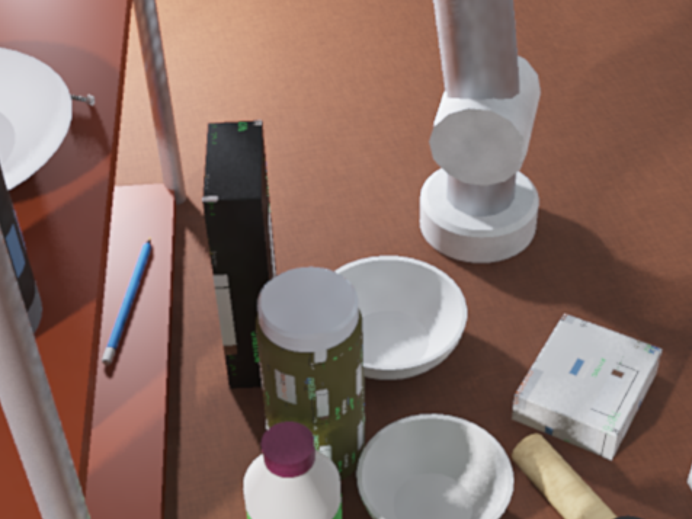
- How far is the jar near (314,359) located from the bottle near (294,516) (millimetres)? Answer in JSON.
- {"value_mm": 93}
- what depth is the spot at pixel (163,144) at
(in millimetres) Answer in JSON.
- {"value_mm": 956}
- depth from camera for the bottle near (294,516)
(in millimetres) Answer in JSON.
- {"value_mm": 662}
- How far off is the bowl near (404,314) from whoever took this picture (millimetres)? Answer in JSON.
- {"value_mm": 896}
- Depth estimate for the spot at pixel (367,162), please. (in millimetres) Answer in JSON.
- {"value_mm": 1035}
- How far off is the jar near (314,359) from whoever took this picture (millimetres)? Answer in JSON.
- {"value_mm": 696}
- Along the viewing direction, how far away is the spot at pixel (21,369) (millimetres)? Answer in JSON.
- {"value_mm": 396}
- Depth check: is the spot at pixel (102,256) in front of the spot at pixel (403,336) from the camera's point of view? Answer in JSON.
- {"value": true}
